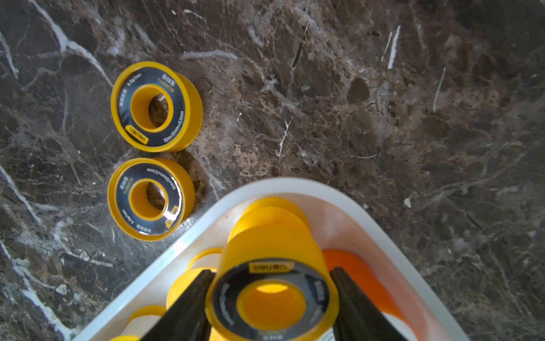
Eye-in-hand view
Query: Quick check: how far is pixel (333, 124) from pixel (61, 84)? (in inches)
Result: About 8.2in
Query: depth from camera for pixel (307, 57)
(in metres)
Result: About 0.135m
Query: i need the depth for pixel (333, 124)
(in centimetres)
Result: About 14.0cm
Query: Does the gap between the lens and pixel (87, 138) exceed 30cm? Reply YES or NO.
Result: NO
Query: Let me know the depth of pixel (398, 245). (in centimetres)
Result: About 14.9cm
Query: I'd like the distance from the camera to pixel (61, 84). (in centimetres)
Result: About 14.5cm
